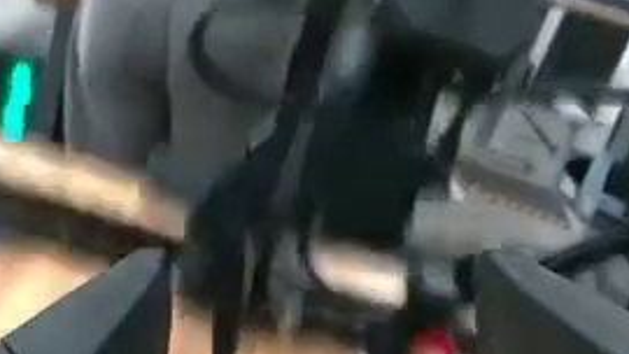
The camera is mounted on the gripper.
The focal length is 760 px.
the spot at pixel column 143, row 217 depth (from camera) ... 77cm
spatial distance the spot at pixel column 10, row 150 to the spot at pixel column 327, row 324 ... 40cm
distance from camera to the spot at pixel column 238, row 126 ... 100cm
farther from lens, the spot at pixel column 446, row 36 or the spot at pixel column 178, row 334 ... the spot at pixel column 178, row 334
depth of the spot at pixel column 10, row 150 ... 81cm
